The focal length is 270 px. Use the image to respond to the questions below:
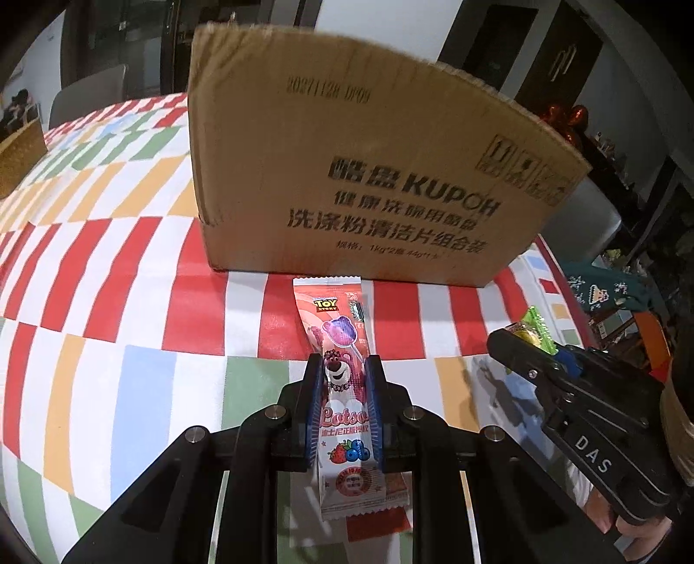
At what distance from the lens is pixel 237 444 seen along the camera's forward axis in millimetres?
64

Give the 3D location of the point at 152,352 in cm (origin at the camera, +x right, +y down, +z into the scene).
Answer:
(-11.7, 3.5, 13.0)

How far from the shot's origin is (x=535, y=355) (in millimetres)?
111

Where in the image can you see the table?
(109, 282)

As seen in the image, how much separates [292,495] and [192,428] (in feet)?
0.26

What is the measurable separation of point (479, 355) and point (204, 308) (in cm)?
20.3

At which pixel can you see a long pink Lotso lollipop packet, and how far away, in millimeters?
[335, 338], 129 millimeters

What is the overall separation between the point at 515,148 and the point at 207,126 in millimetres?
146

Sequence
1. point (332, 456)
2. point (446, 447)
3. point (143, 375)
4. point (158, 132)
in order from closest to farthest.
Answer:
point (446, 447)
point (332, 456)
point (143, 375)
point (158, 132)

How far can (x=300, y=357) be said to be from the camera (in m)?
0.15

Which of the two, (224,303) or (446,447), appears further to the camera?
(224,303)

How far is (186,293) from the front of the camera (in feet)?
0.52

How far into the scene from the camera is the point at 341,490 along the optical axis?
0.294ft

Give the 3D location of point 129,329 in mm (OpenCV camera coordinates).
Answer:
(-140, 23, 132)

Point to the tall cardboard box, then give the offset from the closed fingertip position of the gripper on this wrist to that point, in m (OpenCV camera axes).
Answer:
(369, 174), offset (0.012, -0.092, -0.013)

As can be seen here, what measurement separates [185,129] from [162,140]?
1.74 inches

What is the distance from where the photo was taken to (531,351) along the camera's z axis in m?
0.11

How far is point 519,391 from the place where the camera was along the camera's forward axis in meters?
0.18

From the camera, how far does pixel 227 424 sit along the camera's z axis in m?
0.12

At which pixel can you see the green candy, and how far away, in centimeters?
[535, 327], 12.2 centimeters

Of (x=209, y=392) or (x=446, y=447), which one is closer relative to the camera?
(x=446, y=447)
